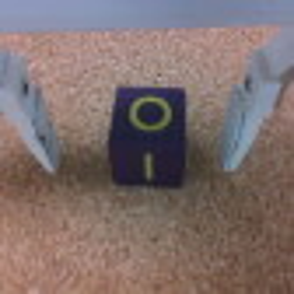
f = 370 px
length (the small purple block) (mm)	45
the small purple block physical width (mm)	32
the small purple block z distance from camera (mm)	160
